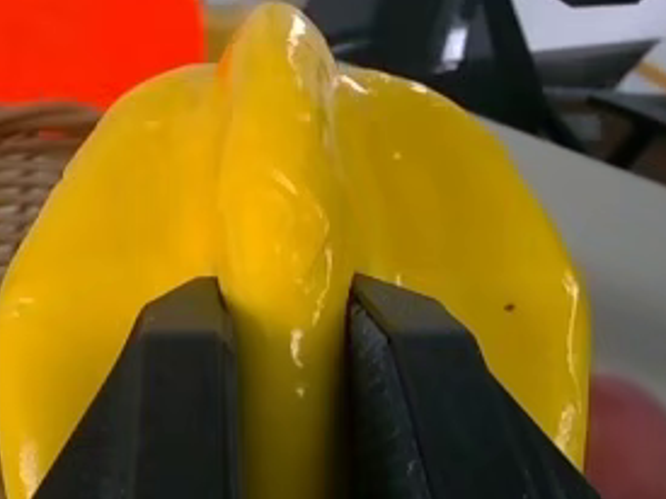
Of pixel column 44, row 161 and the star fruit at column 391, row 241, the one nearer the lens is the star fruit at column 391, row 241.
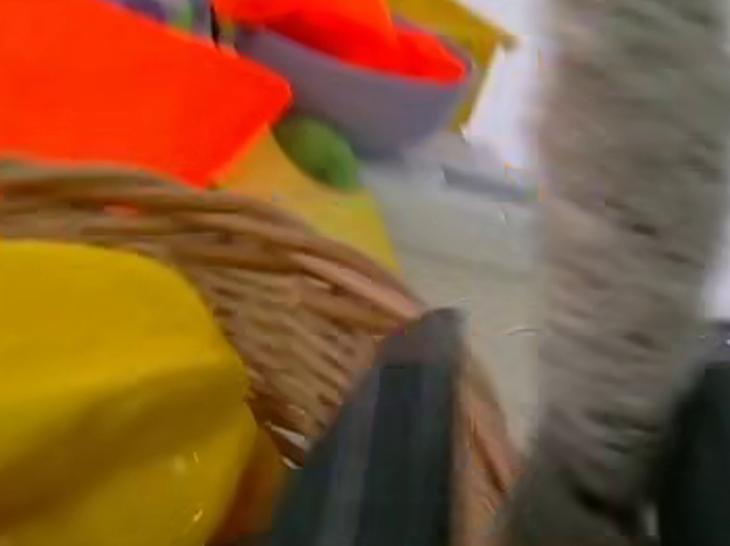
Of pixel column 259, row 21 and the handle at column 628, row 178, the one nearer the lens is the handle at column 628, row 178.
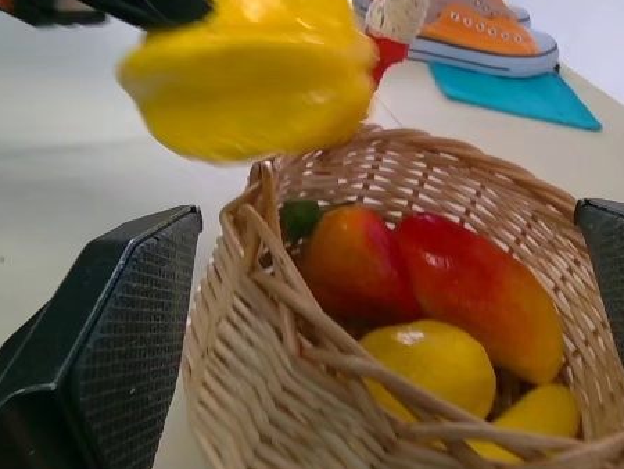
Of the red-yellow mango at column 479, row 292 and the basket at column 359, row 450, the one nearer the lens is the basket.
